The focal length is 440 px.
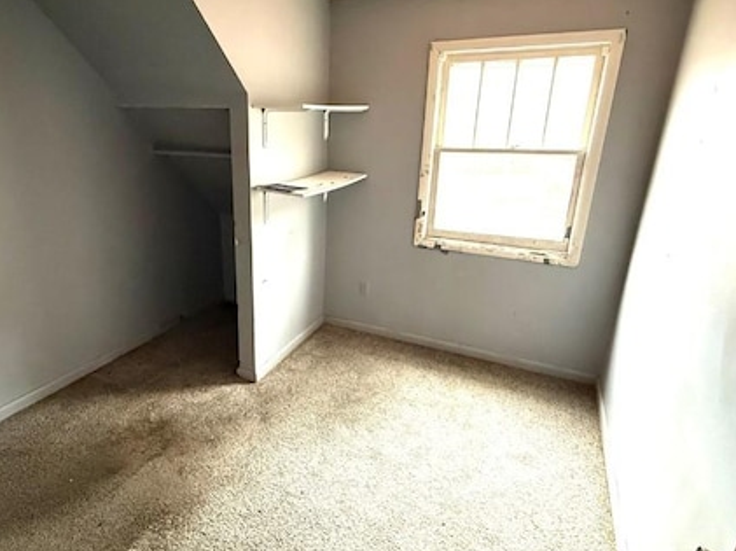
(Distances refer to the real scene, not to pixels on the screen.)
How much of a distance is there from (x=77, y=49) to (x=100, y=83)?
7.7 inches

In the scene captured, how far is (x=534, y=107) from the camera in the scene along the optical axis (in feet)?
8.80

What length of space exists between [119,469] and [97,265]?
126cm

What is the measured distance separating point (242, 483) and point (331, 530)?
449 millimetres

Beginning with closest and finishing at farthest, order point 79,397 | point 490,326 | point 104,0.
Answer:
point 104,0
point 79,397
point 490,326

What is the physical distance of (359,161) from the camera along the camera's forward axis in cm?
300

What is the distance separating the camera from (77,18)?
191 centimetres

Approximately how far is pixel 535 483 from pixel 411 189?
5.87 feet

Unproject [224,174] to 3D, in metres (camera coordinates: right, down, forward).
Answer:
(-0.98, -0.69, 2.81)

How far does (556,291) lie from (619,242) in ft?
1.41

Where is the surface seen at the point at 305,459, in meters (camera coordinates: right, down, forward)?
(-0.32, 0.88, 2.10)

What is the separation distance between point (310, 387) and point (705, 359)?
6.14 feet

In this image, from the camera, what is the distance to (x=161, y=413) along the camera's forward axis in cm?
229

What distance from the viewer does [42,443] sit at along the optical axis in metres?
1.98

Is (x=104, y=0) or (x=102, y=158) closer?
(x=104, y=0)

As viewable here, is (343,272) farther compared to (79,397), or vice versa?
(343,272)

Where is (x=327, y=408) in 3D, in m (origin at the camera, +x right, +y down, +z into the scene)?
(-0.25, 0.75, 2.48)

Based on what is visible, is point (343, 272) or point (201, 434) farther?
point (343, 272)

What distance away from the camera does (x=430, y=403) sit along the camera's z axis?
2.62m

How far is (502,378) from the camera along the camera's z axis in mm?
2932

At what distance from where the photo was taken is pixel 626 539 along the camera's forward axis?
1811mm

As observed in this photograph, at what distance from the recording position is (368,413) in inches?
97.2

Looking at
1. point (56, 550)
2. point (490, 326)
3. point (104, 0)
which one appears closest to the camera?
point (56, 550)
